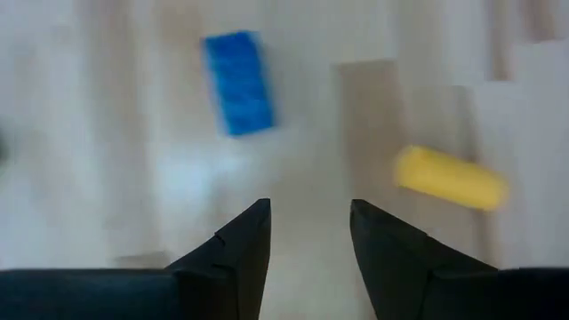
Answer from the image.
Prompt: What's the camera depth reading for the yellow block at x=431, y=172 in cm? Answer in JSON.
Response: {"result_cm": 18.1}

Prompt: Determine the physical width of the blue studded block at x=234, y=61. (in cm) Answer in JSON.
Response: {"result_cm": 3.3}

Prompt: Determine the distance from the blue studded block at x=234, y=61 to the yellow block at x=431, y=172. (in cm) Answer in JSON.
Response: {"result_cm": 14.3}

Prompt: How far should the jaws open to grab the yellow block at x=431, y=172 in cm? Answer in JSON.
Response: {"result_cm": 2.8}

